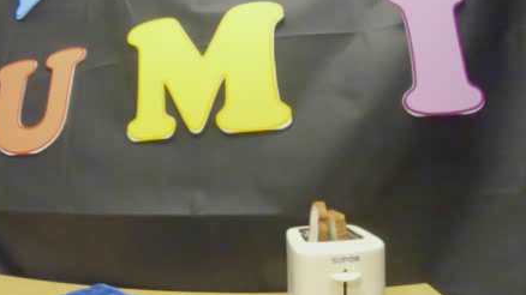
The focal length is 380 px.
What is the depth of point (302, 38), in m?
0.727
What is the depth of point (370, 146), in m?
0.686
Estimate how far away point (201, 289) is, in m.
0.766
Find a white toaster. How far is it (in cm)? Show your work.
Location: (335, 270)
Edge pixels: (287, 287), (383, 285)
Size in pixels = sqrt((383 - 287)**2 + (287 - 285)**2) = 96 px
Physical size ~ 12.8 cm
Distance from the camera = focal length * physical size / size in pixels = 380 * 12.8 / 96 = 50.7 cm
